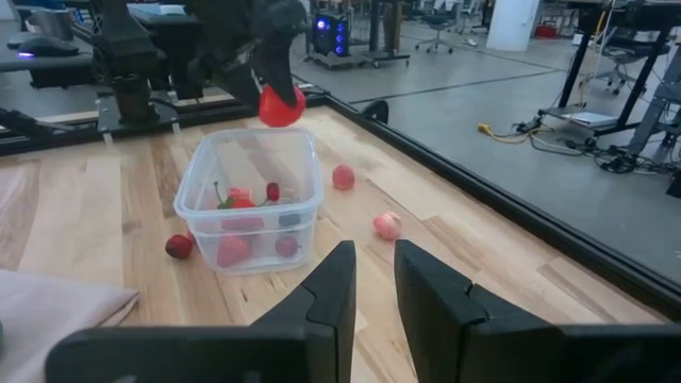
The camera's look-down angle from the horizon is 32°.
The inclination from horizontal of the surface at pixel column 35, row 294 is 1°.
